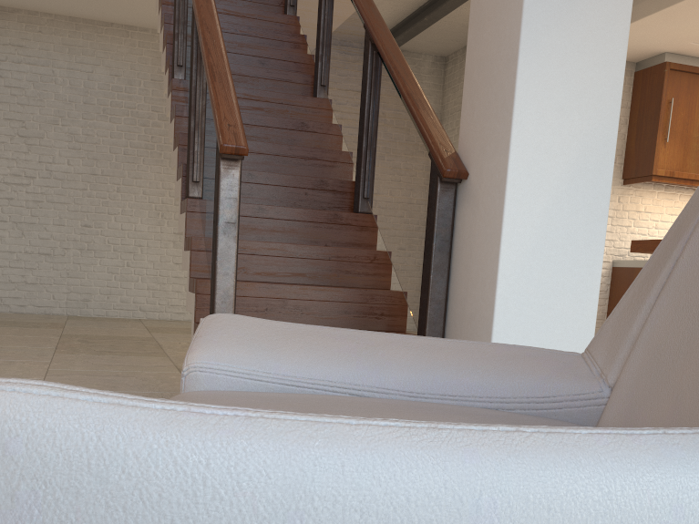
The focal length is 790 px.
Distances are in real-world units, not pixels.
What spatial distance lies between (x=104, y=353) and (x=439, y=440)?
16.1ft

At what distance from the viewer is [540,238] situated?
3.04m

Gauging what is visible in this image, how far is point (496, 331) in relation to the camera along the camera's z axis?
299 centimetres

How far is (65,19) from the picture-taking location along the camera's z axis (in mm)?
8064

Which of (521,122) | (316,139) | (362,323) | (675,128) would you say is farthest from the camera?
(675,128)

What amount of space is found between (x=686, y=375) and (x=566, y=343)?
85.8 inches

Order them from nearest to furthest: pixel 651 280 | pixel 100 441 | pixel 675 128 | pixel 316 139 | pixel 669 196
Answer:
pixel 100 441, pixel 651 280, pixel 316 139, pixel 675 128, pixel 669 196

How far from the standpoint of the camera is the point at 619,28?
3.13 m

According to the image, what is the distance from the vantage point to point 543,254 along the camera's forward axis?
3.05 m

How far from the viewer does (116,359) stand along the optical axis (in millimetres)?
4776

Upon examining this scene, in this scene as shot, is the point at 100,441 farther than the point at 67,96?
No

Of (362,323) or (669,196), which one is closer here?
(362,323)

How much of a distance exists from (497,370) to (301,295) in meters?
2.48

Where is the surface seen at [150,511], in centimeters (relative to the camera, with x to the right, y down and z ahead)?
(-11, 13, 40)

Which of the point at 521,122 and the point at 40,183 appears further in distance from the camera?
the point at 40,183

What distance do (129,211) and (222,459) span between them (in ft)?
26.7

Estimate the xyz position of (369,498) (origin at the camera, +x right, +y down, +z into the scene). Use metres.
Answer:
(0.01, 0.13, 0.42)

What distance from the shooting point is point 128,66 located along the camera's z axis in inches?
325

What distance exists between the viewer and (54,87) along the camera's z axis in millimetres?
8028

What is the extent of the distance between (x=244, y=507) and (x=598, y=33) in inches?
119

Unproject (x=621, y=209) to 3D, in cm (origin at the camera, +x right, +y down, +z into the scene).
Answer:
(272, -51, 819)

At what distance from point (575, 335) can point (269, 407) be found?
2.33 metres

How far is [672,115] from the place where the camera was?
7846 millimetres
